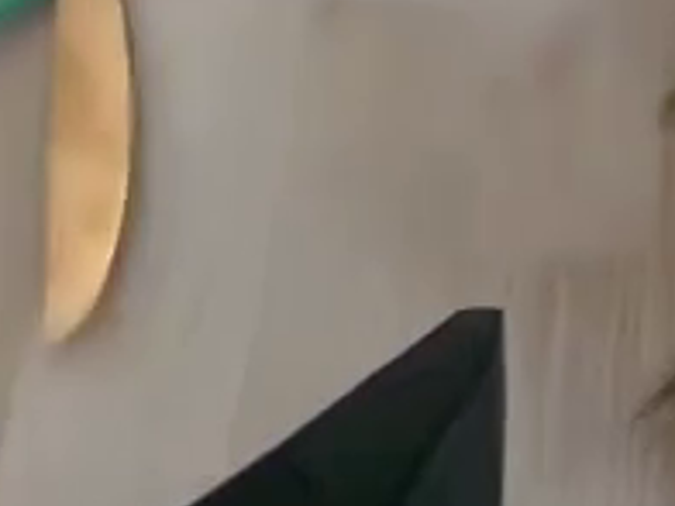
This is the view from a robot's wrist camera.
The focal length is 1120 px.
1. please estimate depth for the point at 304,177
0.27 m
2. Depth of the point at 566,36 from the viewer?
0.28 m
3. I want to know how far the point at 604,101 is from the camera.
0.28 m
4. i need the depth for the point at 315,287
0.26 m
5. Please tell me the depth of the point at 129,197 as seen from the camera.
0.27 m
